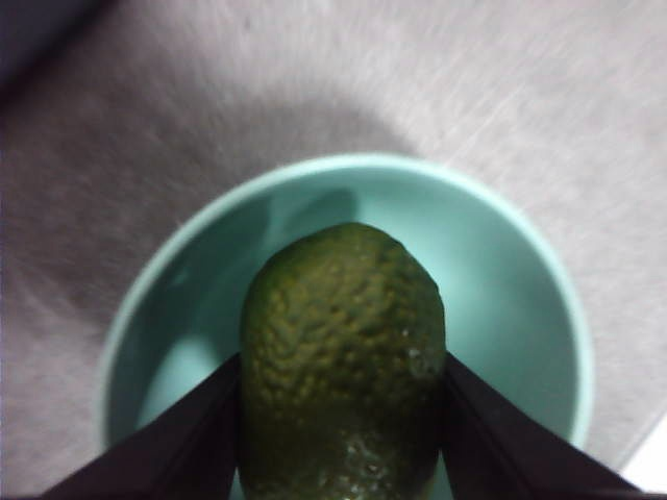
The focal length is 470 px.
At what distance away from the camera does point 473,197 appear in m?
0.13

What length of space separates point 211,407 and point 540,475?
2.32 inches

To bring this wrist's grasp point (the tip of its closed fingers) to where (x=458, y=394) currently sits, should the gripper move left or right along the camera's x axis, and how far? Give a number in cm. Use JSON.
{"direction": "right", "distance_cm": 2.3}

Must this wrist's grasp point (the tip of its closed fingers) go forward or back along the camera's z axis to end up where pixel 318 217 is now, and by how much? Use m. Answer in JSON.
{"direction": "forward", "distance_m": 0.023}

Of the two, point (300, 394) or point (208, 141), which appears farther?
point (208, 141)

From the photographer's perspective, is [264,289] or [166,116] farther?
[166,116]

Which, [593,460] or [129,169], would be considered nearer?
[593,460]

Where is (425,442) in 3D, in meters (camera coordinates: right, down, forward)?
(0.017, 0.038, 0.095)

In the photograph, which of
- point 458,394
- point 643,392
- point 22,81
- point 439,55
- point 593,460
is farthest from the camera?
point 643,392

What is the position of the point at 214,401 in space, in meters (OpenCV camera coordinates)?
(-0.025, 0.030, 0.095)

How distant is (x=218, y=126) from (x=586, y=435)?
0.19 meters

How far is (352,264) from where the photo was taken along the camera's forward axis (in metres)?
0.10

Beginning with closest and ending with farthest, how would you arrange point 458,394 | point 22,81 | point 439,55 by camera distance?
1. point 458,394
2. point 22,81
3. point 439,55

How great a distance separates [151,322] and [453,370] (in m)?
0.08

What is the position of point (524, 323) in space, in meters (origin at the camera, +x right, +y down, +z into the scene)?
(0.054, 0.022, 0.141)

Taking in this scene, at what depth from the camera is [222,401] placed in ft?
0.31

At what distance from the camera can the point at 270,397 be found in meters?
0.09

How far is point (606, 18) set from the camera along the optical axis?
0.18m

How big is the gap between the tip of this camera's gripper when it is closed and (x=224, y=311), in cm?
4.9

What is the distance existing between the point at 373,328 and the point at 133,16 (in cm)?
13.0

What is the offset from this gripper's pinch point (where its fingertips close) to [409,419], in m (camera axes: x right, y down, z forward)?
(0.012, 0.002, -0.034)

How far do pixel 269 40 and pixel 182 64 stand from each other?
2.9 cm

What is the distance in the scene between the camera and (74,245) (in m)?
0.15

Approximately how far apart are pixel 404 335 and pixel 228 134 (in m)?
0.10

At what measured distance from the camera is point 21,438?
0.508 feet

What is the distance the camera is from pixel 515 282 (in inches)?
5.54

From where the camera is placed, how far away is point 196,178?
158mm
